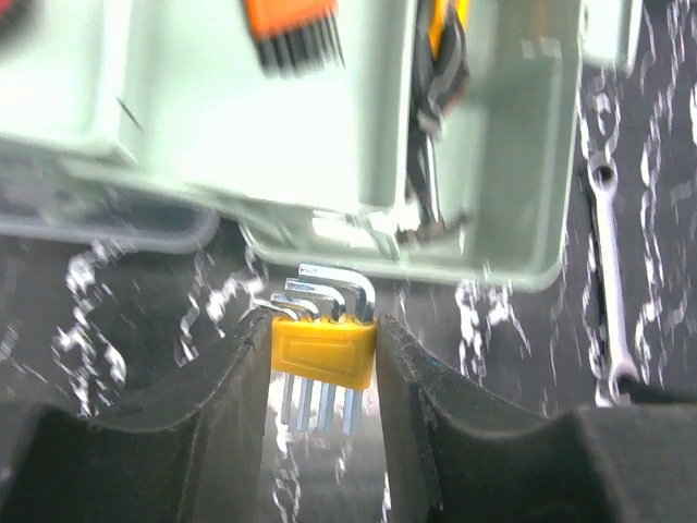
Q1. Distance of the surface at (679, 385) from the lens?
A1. In this image, the depth of the surface at (679, 385) is roughly 0.475m.

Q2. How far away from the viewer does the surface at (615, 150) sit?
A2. From the viewpoint of this photo, the surface at (615, 150) is 0.464m away.

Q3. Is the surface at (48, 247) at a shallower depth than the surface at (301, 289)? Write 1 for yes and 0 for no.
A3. 0

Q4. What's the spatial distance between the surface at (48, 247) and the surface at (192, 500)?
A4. Straight-line distance, the surface at (48, 247) to the surface at (192, 500): 0.362m.

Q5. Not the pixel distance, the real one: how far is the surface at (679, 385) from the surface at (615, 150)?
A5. The segment joining the surface at (679, 385) and the surface at (615, 150) has a length of 0.241m.

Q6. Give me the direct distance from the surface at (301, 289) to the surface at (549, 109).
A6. The real-world distance between the surface at (301, 289) and the surface at (549, 109) is approximately 0.285m.

